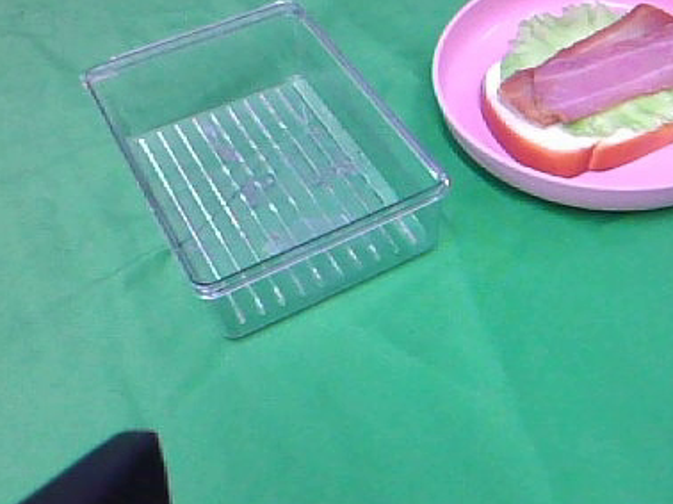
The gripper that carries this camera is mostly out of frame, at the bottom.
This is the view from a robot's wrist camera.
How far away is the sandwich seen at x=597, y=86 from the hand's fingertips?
Approximately 414 millimeters.

